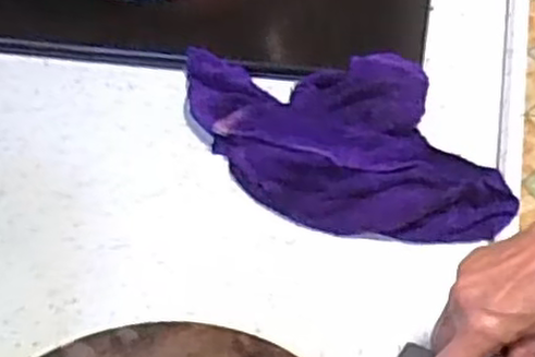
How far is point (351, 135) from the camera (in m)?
0.575
